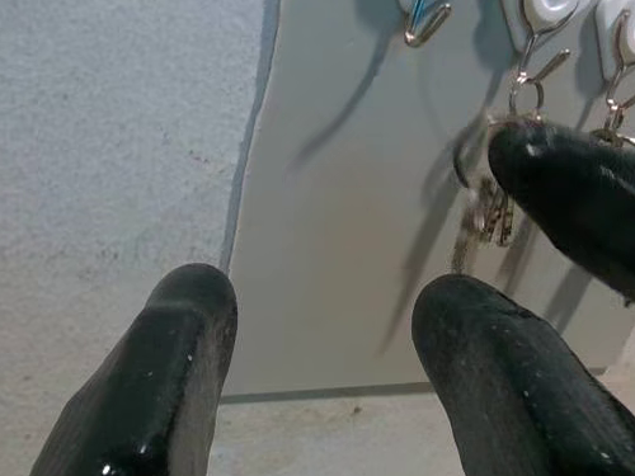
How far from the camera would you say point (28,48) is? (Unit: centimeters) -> approx. 15.4 centimeters
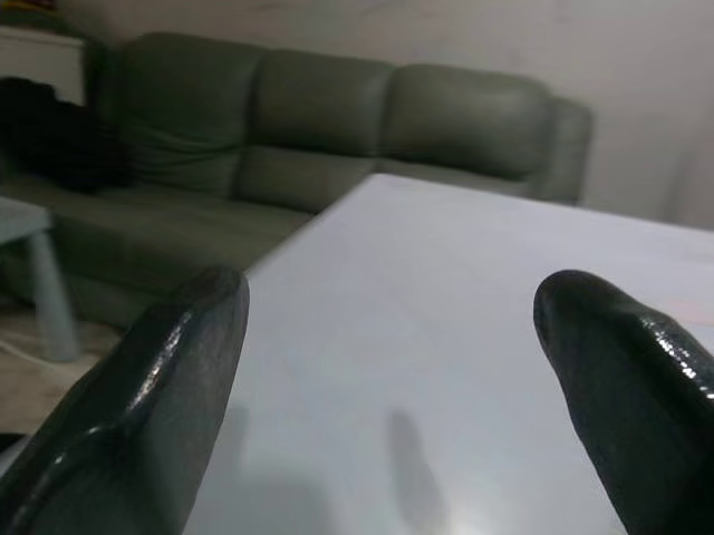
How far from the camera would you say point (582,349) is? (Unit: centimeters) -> approx. 8.3 centimeters
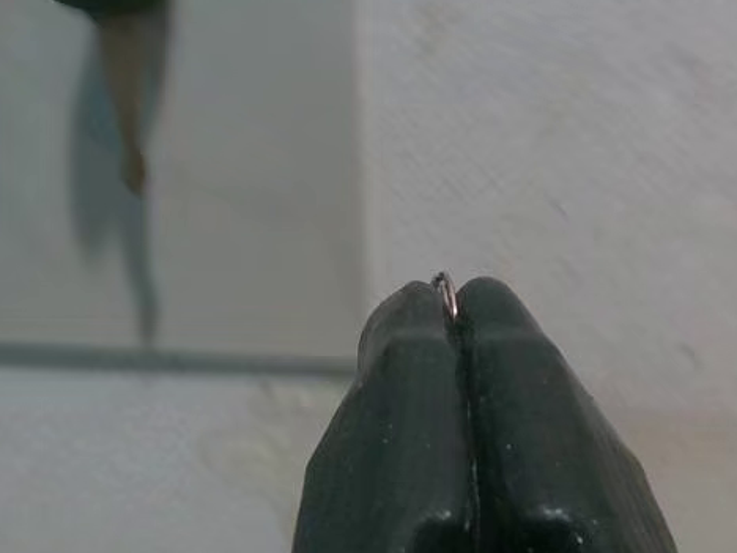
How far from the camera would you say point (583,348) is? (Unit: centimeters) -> approx. 18.3 centimeters
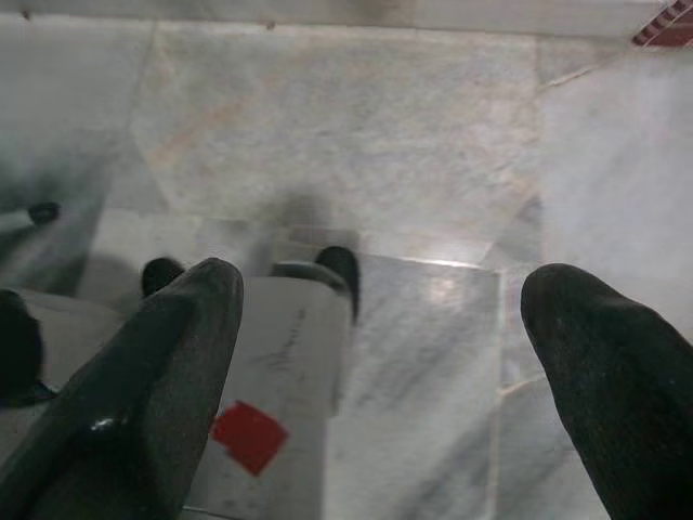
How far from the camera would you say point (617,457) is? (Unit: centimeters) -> approx. 6.9 centimeters
